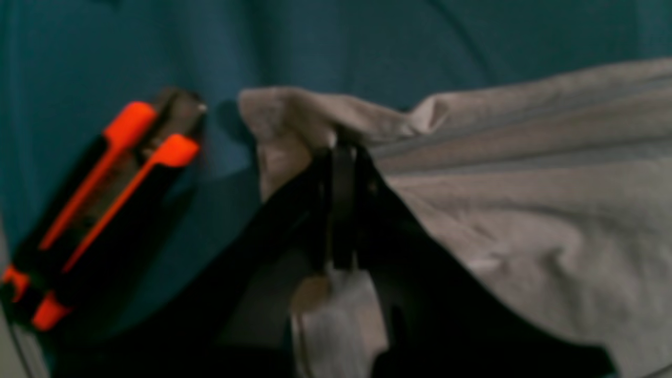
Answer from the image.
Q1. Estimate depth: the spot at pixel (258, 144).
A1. 12.1 centimetres

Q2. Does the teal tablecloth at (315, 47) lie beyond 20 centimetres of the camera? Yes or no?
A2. no

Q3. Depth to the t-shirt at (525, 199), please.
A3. 11.3 centimetres

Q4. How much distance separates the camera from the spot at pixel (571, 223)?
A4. 11.2 centimetres

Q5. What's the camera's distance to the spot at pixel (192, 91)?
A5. 12.2 centimetres

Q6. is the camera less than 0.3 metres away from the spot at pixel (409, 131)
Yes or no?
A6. yes

